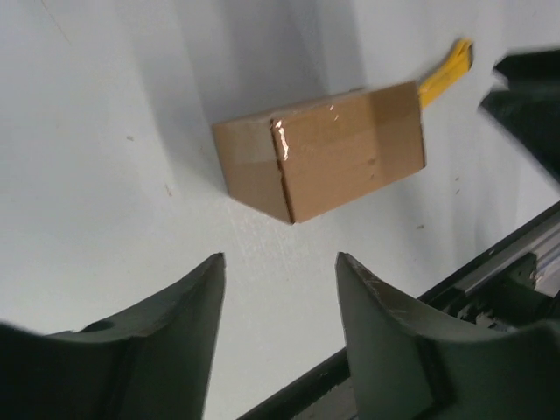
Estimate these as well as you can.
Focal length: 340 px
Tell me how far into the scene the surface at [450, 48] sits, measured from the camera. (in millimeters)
368 millimeters.

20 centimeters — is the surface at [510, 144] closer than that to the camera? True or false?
False.

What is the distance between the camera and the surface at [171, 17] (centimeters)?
23.3 centimeters.

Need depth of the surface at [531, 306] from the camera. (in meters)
0.461 meters.

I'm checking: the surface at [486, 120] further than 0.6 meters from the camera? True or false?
False.

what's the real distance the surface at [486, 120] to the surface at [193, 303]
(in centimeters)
45.4 centimeters.

